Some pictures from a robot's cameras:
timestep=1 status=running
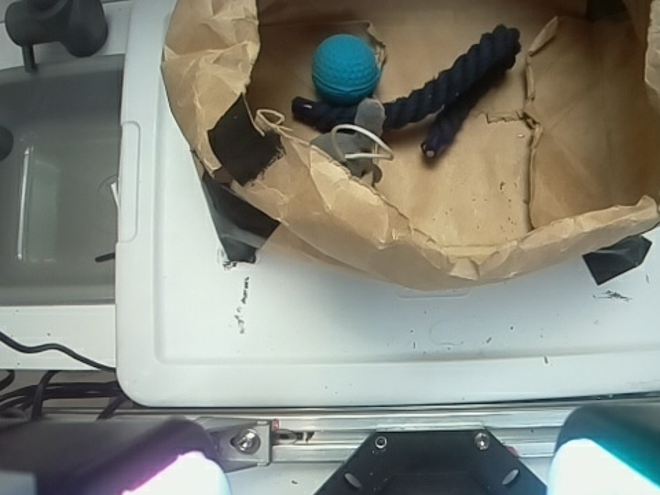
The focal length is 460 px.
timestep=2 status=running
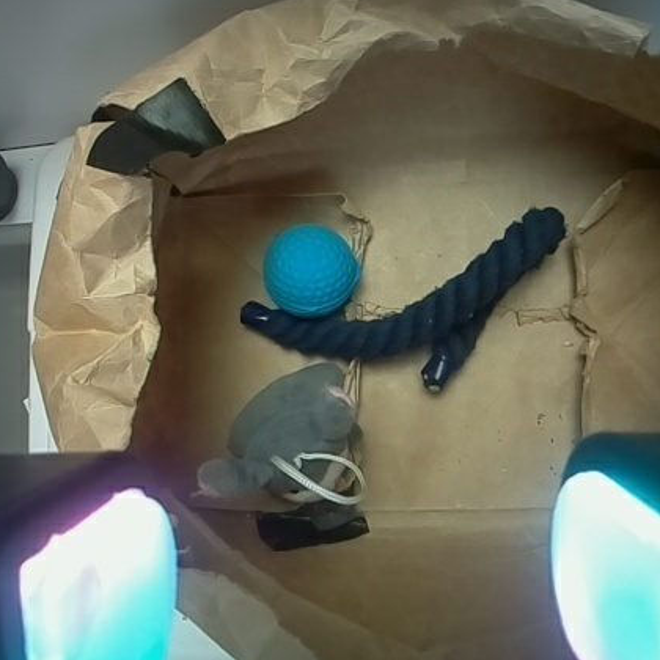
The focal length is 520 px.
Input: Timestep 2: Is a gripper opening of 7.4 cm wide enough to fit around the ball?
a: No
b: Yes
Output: b
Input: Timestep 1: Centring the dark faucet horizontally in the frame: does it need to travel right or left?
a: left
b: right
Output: b
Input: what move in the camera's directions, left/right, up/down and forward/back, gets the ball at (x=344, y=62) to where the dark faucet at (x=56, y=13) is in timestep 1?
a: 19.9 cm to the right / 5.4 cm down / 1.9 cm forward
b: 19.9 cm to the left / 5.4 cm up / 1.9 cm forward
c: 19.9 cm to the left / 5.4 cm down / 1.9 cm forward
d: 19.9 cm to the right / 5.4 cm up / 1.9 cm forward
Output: b
